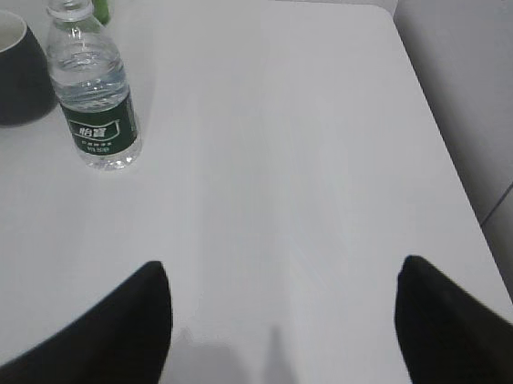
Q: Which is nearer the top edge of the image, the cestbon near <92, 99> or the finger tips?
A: The cestbon near <92, 99>.
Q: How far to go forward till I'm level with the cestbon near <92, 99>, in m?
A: 0.260 m.
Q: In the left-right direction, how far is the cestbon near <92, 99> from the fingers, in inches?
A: 5.8 in left.
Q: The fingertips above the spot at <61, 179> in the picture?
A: No.
